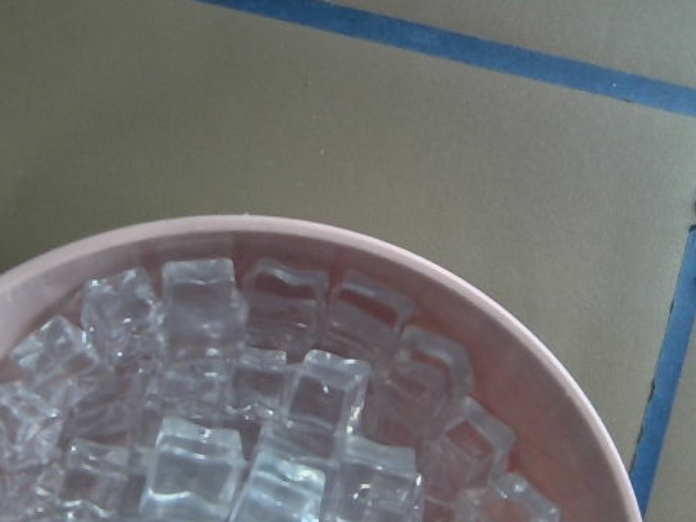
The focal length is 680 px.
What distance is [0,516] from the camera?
0.670 ft

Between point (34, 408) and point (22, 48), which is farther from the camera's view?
point (22, 48)

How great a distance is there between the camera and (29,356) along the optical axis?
19.3cm

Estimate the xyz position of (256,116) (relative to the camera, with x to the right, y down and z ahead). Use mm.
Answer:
(-33, -53, 243)

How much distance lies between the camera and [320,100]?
245mm

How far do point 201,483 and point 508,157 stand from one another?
0.156m

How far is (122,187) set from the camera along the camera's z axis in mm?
242

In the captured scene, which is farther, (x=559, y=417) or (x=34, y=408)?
(x=34, y=408)

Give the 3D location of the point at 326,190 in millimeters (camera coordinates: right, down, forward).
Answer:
(-8, -26, 249)

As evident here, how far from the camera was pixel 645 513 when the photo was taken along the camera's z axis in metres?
0.277

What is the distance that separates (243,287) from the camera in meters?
0.203

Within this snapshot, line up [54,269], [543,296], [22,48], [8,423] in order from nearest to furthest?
[54,269] < [8,423] < [22,48] < [543,296]

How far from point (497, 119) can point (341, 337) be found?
4.17 inches

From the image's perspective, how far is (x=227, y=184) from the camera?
246 millimetres

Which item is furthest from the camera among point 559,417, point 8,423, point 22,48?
point 22,48

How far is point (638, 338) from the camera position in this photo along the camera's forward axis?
0.267m

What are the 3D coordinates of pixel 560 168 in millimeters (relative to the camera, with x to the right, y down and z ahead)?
(80, -35, 256)

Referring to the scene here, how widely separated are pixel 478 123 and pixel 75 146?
0.485ft

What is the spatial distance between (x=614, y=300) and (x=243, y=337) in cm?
14.8

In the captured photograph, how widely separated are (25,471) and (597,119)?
22.9cm

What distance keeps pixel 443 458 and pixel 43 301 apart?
12.5 cm

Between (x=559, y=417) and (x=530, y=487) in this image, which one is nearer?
(x=559, y=417)

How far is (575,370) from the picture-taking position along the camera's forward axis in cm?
26.7
